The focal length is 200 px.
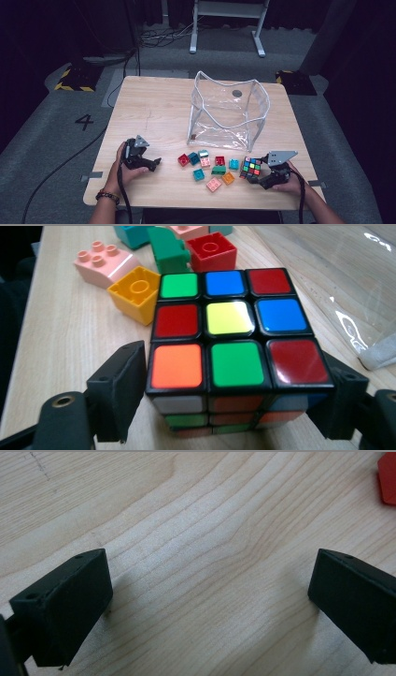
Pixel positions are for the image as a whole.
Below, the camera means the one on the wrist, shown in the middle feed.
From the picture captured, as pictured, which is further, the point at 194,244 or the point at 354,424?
the point at 194,244

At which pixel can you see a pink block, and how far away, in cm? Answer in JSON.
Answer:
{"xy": [100, 264], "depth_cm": 15.7}

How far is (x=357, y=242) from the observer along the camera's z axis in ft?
0.631

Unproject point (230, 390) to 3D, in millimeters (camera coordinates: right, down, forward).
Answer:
(9, 15, 57)

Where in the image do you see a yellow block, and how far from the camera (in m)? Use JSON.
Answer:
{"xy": [135, 293], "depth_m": 0.135}

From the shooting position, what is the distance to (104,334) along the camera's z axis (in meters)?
0.143

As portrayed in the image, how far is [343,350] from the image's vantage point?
0.126 metres

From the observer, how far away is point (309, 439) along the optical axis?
0.099 meters

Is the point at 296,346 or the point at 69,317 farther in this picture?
the point at 69,317

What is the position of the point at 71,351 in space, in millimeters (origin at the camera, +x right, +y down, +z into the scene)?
(-85, 9, 136)

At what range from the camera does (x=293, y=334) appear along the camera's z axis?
6.6 cm

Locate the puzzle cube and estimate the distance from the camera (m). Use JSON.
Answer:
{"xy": [229, 333], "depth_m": 0.068}

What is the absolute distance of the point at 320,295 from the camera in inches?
6.10

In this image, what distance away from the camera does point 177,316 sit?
0.237 ft

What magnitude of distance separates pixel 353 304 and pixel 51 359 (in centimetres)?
21.5

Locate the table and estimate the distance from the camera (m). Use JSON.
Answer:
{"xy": [70, 338], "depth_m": 0.143}

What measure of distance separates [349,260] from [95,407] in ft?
0.721

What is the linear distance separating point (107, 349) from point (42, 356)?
44 mm

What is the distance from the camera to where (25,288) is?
0.793 feet

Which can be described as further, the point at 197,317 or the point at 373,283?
the point at 373,283

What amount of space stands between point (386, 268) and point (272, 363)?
184 mm
